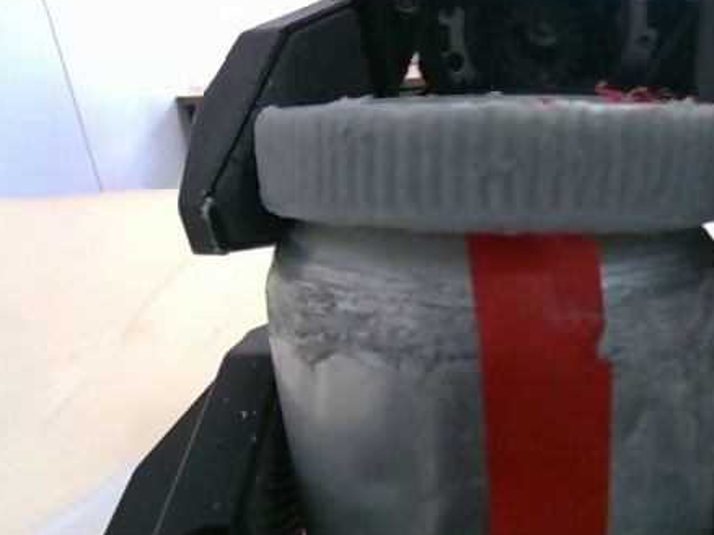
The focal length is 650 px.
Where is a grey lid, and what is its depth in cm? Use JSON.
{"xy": [507, 163], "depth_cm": 5.5}
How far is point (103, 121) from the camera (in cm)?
87.4
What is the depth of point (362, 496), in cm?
6.2
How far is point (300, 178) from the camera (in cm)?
6.0
